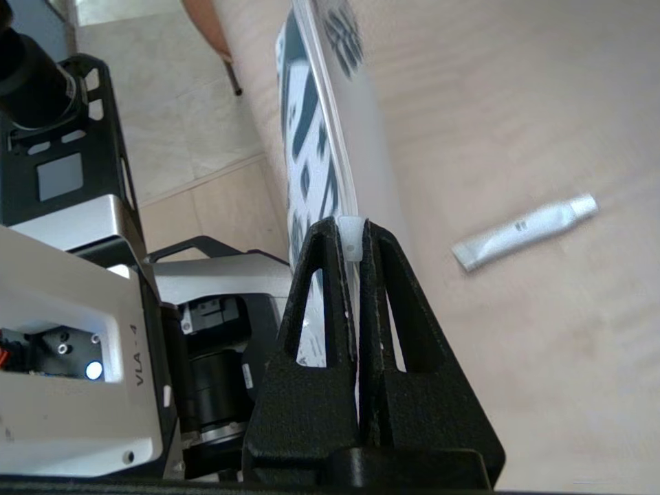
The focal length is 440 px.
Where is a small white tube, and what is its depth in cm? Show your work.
Position in the image: (555, 217)
Opposite edges: (457, 259), (595, 201)
Size in pixels = √((595 − 457)² + (259 − 201)²) = 150 px
Physical size ≈ 7.7 cm
Depth = focal length × physical size ÷ size in pixels = 440 × 7.7 ÷ 150 = 22.6 cm
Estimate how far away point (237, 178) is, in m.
1.24
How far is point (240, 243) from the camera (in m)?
1.17
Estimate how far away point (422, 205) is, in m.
0.25
